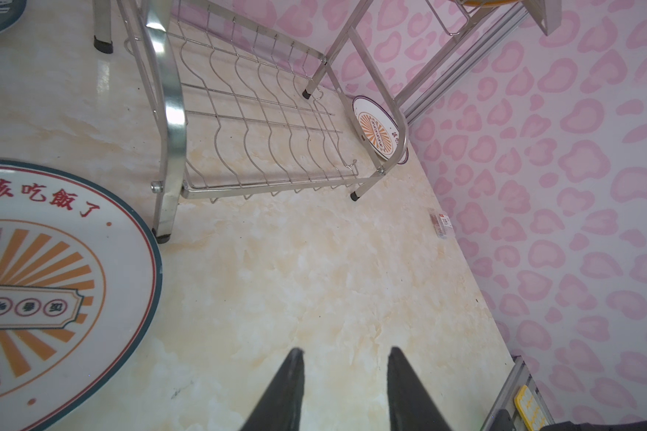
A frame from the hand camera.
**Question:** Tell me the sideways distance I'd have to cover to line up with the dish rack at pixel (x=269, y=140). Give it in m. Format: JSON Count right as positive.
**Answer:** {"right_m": -0.113}

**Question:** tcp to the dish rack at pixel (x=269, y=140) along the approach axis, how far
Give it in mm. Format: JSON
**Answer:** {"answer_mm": 341}

